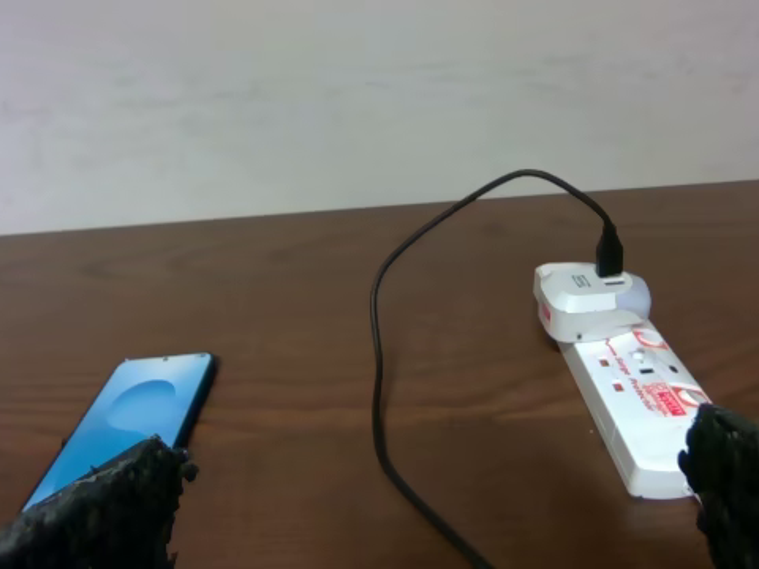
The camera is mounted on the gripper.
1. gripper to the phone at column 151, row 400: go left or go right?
Left.
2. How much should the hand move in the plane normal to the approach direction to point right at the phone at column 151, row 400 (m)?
0.17 m left and 0.14 m down.
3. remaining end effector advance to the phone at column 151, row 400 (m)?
0.20 m.
